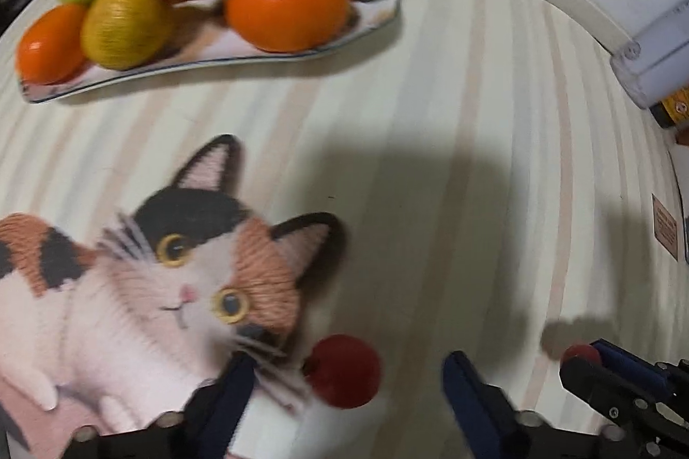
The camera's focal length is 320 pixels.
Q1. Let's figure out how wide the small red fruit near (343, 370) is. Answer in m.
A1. Roughly 0.032 m.

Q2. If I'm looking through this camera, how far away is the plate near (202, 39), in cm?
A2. Roughly 13.9 cm.

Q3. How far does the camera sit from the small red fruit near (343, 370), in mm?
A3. Roughly 122 mm.

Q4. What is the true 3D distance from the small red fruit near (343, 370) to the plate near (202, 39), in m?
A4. Roughly 0.199 m.

